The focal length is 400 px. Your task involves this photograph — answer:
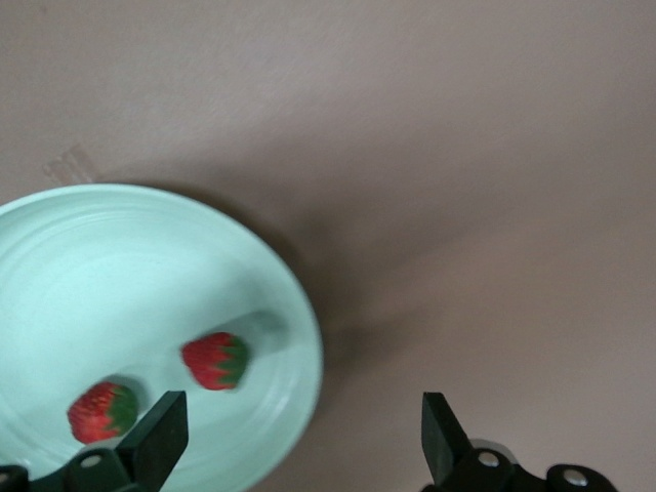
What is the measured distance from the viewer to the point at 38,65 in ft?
0.61

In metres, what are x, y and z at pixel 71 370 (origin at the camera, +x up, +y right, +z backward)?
(-0.067, -0.145, -0.220)

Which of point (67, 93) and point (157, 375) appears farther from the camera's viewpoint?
point (157, 375)

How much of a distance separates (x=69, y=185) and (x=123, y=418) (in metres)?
0.13

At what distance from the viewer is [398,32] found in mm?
205

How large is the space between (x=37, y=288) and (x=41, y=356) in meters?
0.04

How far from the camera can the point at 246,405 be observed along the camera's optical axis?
24.1 cm

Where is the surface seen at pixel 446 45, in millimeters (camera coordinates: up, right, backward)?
(109, 61, -210)

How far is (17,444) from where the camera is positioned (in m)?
0.22

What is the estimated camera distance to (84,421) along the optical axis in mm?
205

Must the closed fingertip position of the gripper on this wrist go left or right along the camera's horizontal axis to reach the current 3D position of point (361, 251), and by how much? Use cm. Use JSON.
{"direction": "right", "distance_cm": 2.8}

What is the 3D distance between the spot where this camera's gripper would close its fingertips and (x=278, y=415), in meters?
0.09

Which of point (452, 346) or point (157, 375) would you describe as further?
point (452, 346)

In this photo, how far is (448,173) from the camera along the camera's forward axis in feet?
0.75

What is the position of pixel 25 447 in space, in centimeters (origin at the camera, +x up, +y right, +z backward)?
(-11.0, -17.1, -22.0)

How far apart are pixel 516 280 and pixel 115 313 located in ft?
0.79

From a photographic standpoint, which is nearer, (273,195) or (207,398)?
(273,195)

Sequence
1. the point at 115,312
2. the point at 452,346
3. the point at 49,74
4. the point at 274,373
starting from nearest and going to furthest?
the point at 49,74 < the point at 115,312 < the point at 274,373 < the point at 452,346

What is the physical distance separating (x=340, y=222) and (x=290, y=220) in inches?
1.13

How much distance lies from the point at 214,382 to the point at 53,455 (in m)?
0.11

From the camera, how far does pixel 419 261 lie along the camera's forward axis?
0.794ft

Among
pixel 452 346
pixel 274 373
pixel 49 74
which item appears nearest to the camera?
pixel 49 74

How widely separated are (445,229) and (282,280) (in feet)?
0.34

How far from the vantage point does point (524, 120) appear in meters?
0.23

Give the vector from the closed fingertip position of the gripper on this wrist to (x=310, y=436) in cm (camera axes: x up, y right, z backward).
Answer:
(-6.2, -0.4, -10.0)

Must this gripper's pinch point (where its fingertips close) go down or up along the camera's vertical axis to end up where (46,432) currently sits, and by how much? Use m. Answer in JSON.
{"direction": "down", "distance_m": 0.041}

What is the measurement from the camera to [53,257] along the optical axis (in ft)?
0.66
